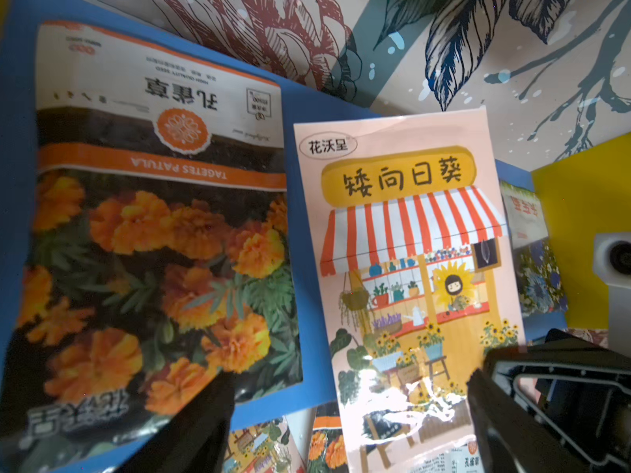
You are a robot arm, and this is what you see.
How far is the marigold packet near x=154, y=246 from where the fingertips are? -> The separation between the fingertips and the marigold packet near x=154, y=246 measures 10.4 centimeters.
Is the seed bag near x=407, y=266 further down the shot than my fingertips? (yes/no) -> No.
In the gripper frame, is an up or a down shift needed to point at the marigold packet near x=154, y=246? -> In the tool frame, pointing straight at the marigold packet near x=154, y=246 requires the gripper to move up.
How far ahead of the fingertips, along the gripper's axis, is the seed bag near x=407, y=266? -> Along where the gripper points, the separation between its tips and the seed bag near x=407, y=266 is 5.6 centimeters.
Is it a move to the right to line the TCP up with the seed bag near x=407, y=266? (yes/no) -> Yes
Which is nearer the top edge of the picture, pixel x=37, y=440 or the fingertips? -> The fingertips are nearer the top of the picture than pixel x=37, y=440.
